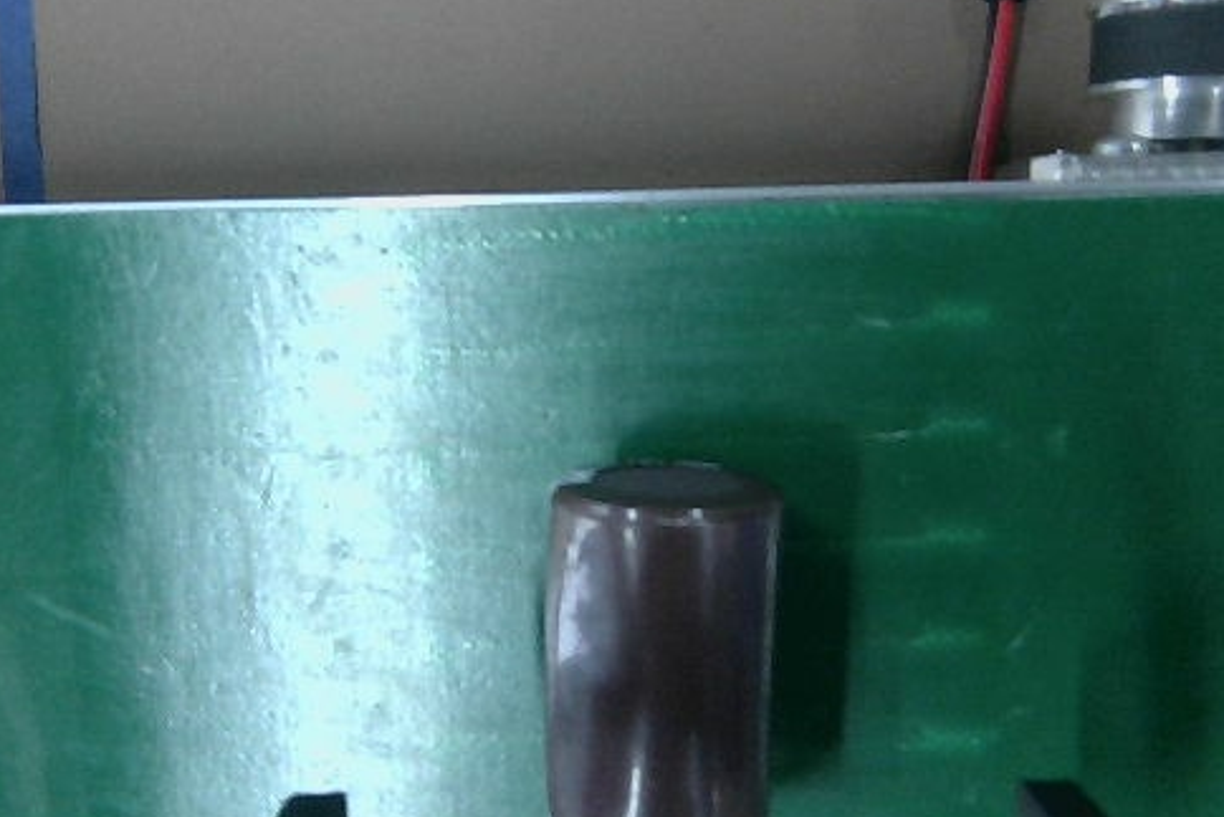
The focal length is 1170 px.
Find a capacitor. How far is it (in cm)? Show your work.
Location: (663, 557)
Endpoints: (548, 681), (768, 690)
Span in the image = sqrt((768 - 548)**2 + (690 - 681)**2) = 220 px
Actual span ~ 2.9 cm
Depth = focal length * actual span / span in the image = 1170 * 2.9 / 220 = 15.4 cm
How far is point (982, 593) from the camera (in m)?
0.162
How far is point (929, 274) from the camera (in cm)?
15.7
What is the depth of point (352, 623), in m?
0.185
